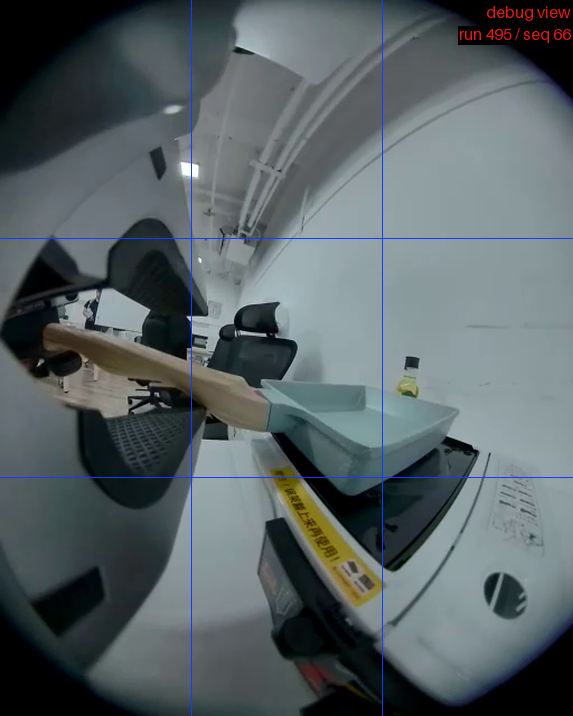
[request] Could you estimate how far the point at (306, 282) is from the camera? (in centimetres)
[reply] 110.5
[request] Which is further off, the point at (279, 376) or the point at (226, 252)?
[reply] point at (226, 252)
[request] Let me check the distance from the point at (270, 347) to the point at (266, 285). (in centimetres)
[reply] 147.0
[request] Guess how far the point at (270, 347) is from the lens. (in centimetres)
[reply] 89.8
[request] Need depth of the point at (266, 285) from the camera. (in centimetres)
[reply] 205.1
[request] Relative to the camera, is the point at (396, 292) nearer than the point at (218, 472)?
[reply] no
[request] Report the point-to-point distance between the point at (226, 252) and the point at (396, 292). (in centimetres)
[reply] 391.9
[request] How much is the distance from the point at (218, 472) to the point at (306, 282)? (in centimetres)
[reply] 117.6
